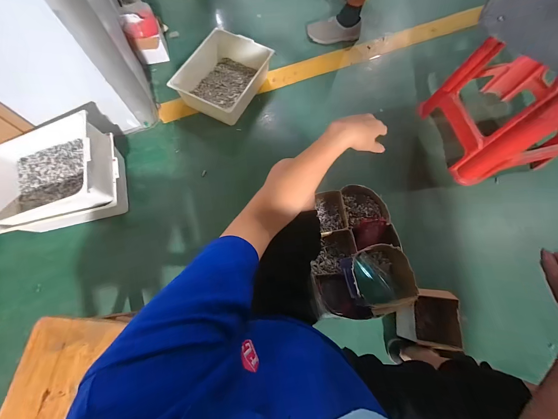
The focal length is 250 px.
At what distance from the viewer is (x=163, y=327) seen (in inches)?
7.93

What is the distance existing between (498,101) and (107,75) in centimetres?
157.0

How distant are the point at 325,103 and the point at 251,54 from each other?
0.39 m

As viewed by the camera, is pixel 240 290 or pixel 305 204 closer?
pixel 240 290

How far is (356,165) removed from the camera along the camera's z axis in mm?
1211

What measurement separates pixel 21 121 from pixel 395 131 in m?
1.35

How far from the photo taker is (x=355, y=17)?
3.655 feet

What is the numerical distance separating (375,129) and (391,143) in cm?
74.1

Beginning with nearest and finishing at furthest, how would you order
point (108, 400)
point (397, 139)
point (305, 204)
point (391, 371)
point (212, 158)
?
point (108, 400) → point (305, 204) → point (391, 371) → point (212, 158) → point (397, 139)

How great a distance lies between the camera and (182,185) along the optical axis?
0.90 meters

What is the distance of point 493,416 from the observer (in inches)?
14.77

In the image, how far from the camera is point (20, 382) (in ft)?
1.39

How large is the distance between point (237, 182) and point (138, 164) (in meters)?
0.40

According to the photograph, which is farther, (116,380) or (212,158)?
(212,158)

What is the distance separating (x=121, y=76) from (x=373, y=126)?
0.82 m

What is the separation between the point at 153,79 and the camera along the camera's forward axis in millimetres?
1097

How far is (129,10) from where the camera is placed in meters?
1.01

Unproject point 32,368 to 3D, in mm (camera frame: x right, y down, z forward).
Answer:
(-436, 280, 435)

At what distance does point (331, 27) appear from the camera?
1159 mm

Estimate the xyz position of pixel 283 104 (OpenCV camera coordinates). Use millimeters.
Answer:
(23, -482, 1133)

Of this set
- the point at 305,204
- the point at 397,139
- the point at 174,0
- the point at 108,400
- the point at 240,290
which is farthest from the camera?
the point at 174,0

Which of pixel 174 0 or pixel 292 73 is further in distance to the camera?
pixel 174 0

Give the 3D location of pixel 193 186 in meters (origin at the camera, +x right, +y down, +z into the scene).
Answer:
(-0.319, -0.086, 0.916)
